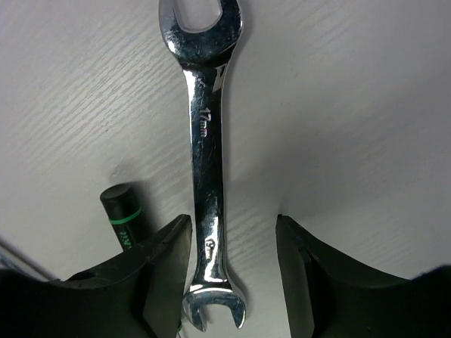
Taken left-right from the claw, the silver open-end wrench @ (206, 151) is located 12 millimetres to the left.
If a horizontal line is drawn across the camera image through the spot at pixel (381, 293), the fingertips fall above it.
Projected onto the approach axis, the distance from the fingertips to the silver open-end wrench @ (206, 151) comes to 18 millimetres.
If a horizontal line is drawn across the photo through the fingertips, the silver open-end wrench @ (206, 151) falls above it.
